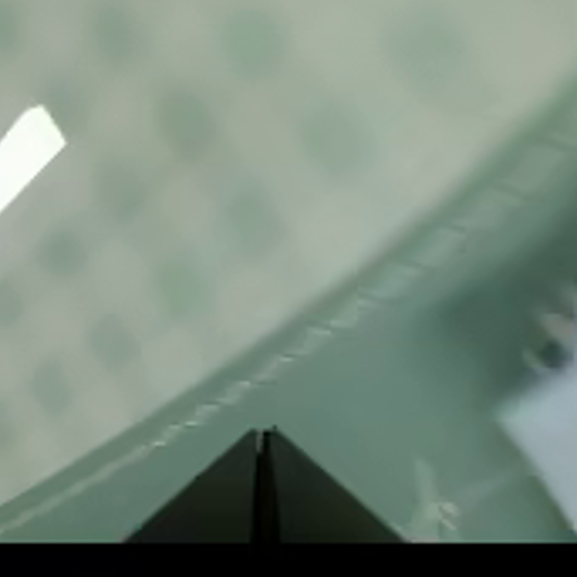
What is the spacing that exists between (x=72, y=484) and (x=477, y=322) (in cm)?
33.7

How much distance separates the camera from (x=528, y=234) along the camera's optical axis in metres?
0.441

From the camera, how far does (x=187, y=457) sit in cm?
54.5

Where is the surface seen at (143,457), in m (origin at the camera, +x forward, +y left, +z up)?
(0.560, 0.106, -0.124)

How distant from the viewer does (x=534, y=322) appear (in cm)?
43.8

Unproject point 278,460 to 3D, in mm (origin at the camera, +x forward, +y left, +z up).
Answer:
(173, 2, -39)

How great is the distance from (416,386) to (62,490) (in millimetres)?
302

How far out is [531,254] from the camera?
1.443ft

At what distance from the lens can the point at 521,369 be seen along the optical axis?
44.1 cm

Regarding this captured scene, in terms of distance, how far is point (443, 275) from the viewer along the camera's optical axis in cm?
46.1

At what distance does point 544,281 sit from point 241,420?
8.50 inches

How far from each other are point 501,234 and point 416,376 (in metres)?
0.096

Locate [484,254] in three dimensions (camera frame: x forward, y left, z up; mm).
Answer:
(452, -113, 19)

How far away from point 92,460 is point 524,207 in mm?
361

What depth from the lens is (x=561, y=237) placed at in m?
0.433

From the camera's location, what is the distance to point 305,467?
0.168 metres

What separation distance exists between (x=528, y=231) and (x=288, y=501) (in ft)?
1.075

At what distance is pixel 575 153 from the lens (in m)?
0.431
